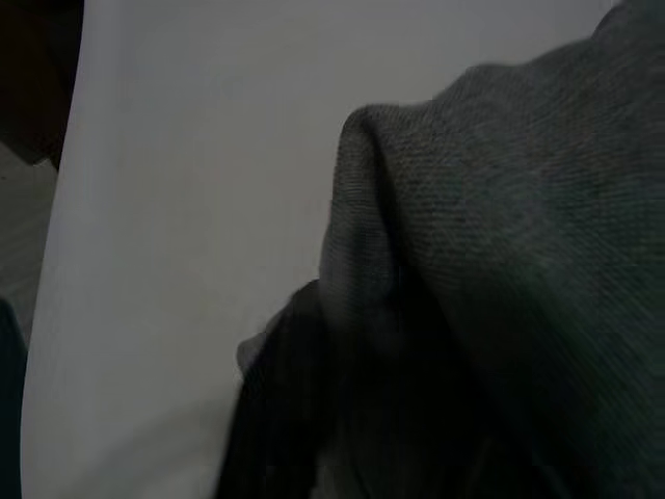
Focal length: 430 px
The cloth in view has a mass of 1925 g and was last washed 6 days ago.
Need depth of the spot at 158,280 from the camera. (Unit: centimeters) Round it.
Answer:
About 18 cm
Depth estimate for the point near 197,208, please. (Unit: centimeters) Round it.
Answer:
About 19 cm
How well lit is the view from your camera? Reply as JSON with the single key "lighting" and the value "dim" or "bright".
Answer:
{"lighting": "dim"}
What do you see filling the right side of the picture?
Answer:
It is a piece of folded, textured fabric.
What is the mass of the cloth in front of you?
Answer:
1925 g
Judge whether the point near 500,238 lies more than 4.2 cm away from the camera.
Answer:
Yep
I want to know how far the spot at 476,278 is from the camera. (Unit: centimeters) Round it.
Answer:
About 6 cm
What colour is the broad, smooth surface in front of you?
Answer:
White or pale grey
